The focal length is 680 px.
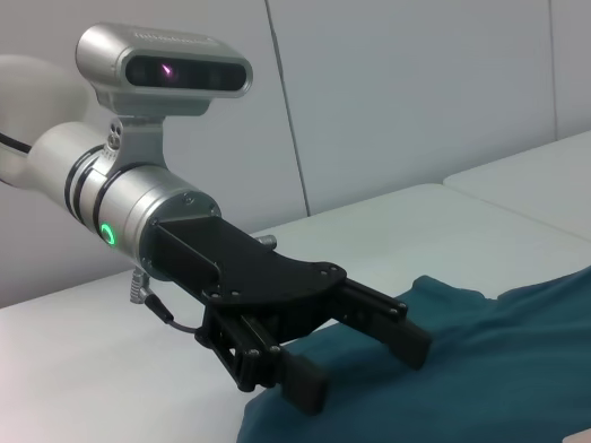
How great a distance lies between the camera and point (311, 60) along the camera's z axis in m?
0.934

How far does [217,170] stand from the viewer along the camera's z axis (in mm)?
935

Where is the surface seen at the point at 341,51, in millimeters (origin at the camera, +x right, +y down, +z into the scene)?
(64, -233, 945)

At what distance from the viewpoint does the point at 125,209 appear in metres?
0.430

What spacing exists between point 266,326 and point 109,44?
0.186 meters

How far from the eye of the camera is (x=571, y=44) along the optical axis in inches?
41.52

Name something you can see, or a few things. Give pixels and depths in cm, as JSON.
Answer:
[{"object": "shirt", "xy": [497, 406], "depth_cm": 45.4}]

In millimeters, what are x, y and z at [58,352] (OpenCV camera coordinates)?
(-241, 133, 710)

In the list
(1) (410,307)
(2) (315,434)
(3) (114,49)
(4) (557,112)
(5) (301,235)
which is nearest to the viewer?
(3) (114,49)

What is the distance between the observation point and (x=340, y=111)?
0.972 m

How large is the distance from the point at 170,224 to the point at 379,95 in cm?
61.9

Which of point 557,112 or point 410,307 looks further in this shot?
point 557,112

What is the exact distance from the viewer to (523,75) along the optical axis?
1.047m

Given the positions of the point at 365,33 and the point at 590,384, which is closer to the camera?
the point at 590,384

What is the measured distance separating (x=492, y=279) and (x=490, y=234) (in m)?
0.117

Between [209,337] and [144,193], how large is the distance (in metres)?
0.111

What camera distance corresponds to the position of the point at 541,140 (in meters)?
1.093

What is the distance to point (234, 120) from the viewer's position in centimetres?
92.1
